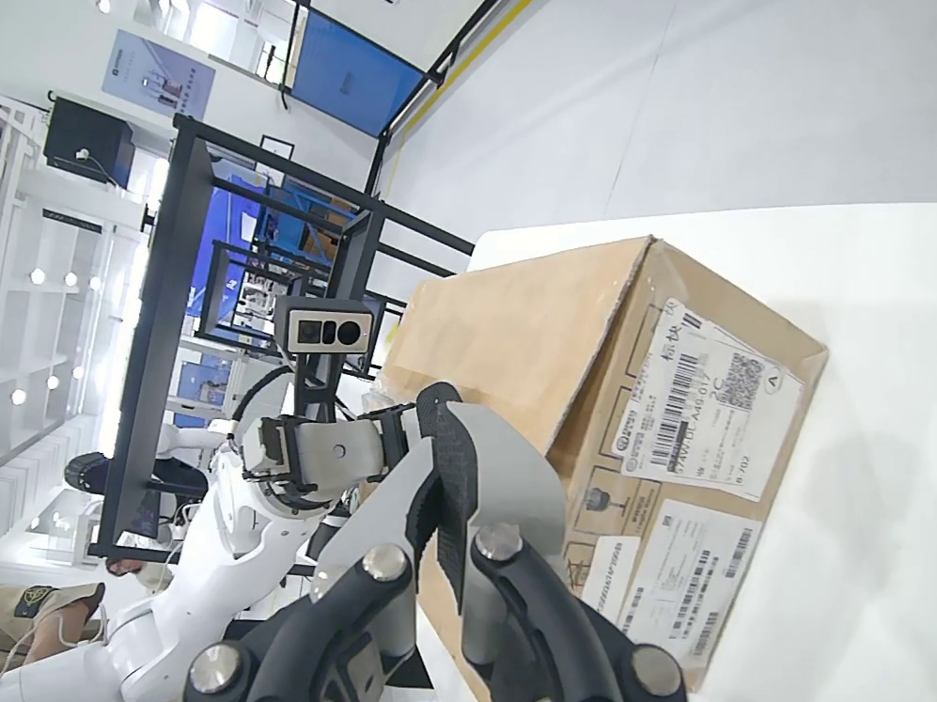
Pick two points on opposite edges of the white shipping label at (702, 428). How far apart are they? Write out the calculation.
Real size ≈ 8.2 cm
Endpoints: (682, 483), (737, 339)
Size in pixels = √((737 - 682)² + (483 - 339)²) = 154 px
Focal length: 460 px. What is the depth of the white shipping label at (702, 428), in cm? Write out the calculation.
Depth = focal length × real size / size in pixels = 460 × 8.2 / 154 = 24.5 cm
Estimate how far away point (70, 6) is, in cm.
274.9
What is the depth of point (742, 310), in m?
0.230
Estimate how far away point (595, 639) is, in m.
0.067
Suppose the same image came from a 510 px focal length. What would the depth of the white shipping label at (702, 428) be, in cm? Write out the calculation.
Depth = focal length × real size / size in pixels = 510 × 8.2 / 154 = 27.2 cm
